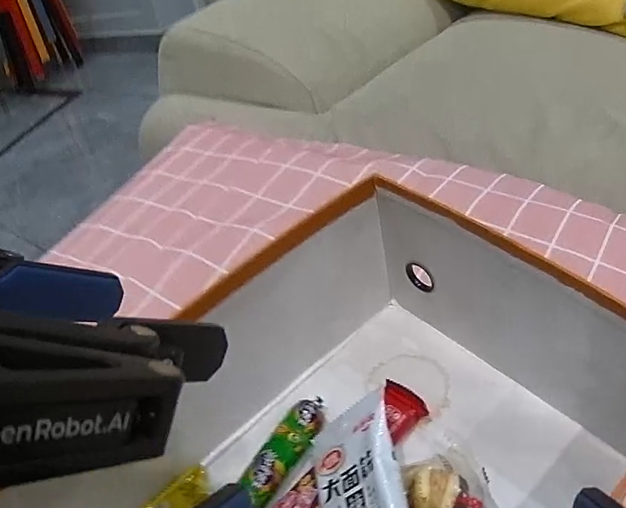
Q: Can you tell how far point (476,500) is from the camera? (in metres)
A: 0.261 m, roughly.
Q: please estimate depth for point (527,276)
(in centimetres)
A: The depth is 27.4 cm.
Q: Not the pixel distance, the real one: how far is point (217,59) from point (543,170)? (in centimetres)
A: Somewhere around 46.0 cm.
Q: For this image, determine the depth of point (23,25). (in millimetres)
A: 2069 mm.
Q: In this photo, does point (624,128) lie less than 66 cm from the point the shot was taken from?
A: yes
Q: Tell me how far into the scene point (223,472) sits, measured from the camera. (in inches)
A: 13.1 in, roughly.
